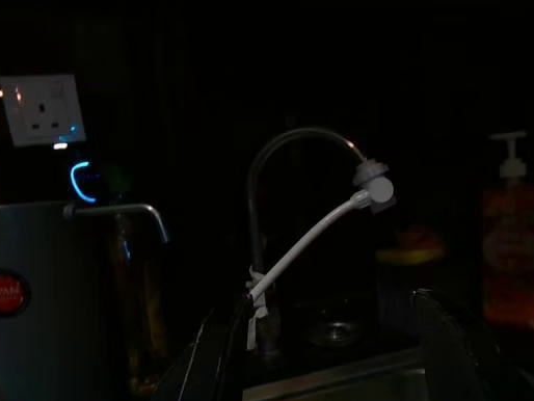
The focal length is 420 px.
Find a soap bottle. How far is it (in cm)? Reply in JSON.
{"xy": [515, 207], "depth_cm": 57.8}
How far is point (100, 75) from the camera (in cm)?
54.4
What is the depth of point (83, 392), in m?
0.448
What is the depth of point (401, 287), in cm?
64.5
